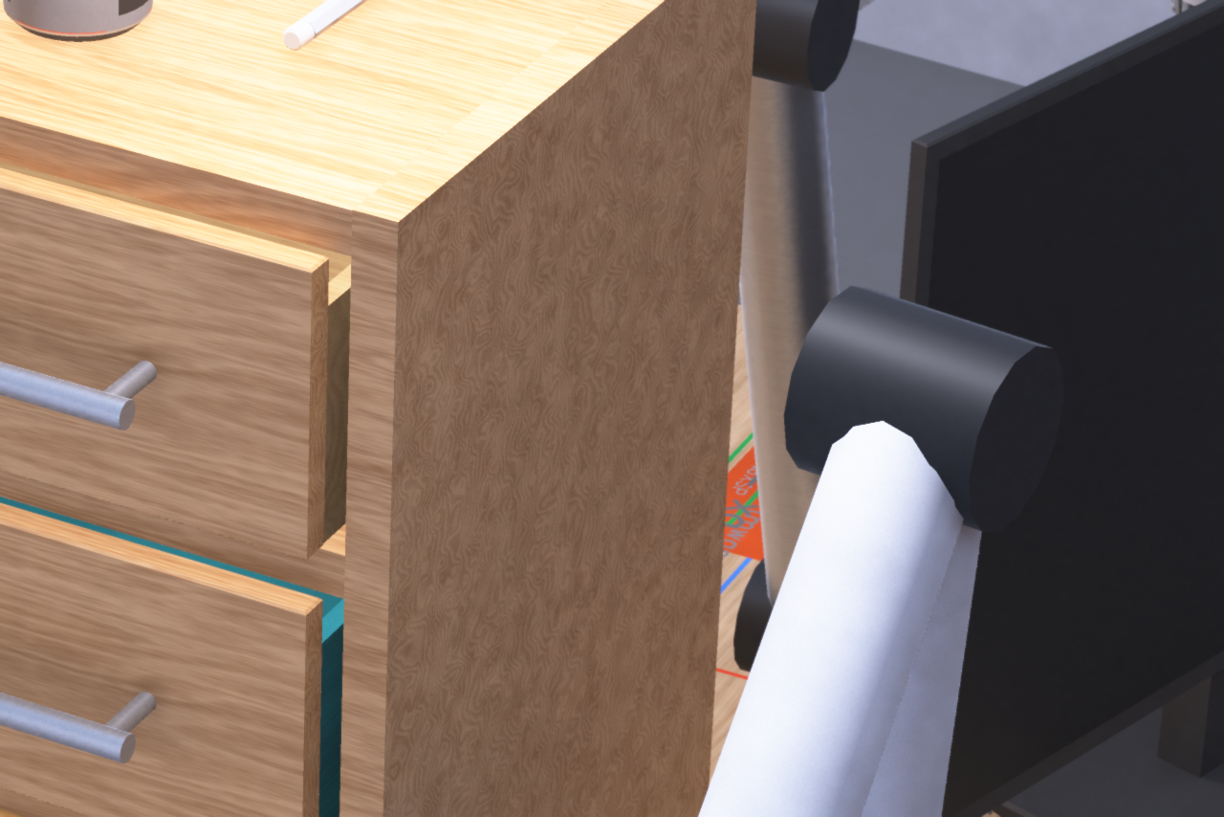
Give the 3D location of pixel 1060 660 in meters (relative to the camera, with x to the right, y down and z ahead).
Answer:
(0.196, 0.110, 2.371)

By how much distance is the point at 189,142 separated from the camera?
1.847 metres

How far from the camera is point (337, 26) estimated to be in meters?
1.932

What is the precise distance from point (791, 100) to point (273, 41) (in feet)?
1.160

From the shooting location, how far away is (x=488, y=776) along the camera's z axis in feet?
6.546

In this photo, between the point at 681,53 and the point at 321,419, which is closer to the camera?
the point at 321,419

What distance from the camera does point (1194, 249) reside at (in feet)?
7.648

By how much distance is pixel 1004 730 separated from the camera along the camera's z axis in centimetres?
235.7

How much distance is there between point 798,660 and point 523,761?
32.9 cm

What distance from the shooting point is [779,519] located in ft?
7.844

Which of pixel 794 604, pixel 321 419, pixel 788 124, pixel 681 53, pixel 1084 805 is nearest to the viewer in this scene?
pixel 794 604

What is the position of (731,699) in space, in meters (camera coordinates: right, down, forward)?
(0.057, 0.139, 2.590)

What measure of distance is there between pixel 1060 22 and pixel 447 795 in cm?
297.6

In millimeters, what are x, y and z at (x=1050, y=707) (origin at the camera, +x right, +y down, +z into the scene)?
(193, 131, 2380)

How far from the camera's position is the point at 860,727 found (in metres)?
1.708

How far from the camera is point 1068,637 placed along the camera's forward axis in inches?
93.30

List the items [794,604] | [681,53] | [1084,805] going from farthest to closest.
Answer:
[1084,805]
[681,53]
[794,604]

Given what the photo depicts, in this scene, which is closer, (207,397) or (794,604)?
(794,604)

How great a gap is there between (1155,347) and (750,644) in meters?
0.246

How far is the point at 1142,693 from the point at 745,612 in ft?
0.598

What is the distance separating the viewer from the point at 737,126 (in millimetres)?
2059

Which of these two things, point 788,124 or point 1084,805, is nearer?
point 788,124

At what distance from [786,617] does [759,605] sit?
723 millimetres
